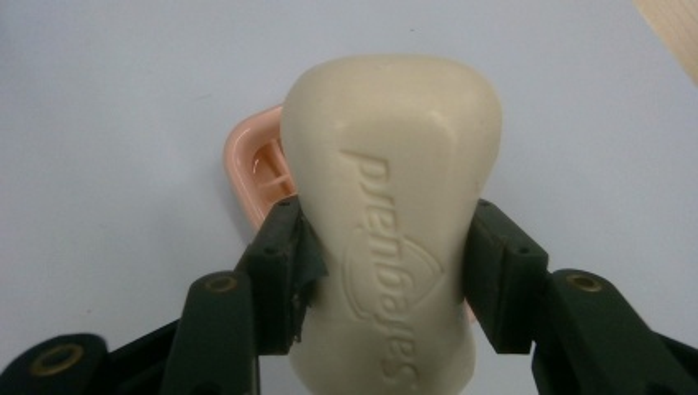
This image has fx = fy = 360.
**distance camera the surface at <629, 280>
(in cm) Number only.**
20.5

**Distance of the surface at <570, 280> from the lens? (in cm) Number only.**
6.8

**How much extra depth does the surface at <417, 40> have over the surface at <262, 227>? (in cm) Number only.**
12.7

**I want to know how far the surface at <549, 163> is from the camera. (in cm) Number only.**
21.1

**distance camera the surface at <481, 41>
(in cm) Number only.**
21.9

